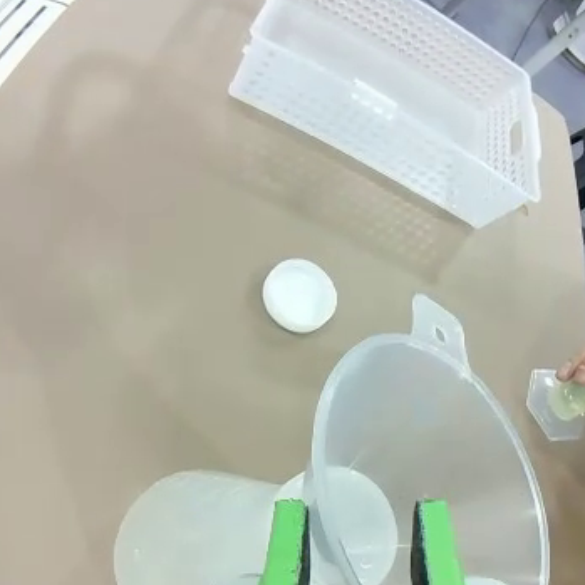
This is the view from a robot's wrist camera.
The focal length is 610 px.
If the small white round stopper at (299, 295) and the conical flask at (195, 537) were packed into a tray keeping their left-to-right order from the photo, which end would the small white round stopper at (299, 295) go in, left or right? right
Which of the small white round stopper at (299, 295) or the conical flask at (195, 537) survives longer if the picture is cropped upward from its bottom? the small white round stopper
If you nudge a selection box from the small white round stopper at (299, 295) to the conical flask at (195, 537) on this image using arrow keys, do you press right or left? left
